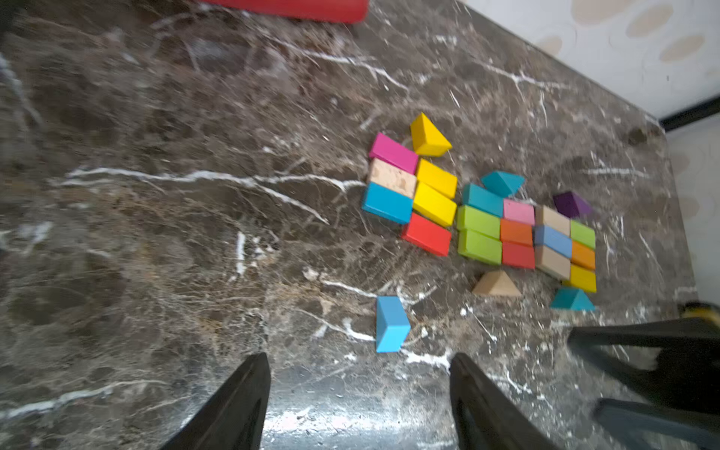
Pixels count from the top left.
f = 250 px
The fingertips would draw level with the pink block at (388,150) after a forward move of 25.6cm.
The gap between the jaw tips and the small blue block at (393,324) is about 17.6cm.
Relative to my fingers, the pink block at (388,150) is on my right.
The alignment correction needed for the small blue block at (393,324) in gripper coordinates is 3.8cm right and 11.6cm down.
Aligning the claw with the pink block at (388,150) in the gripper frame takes 4.0cm right and 2.3cm up.
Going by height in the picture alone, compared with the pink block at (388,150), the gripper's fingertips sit lower.
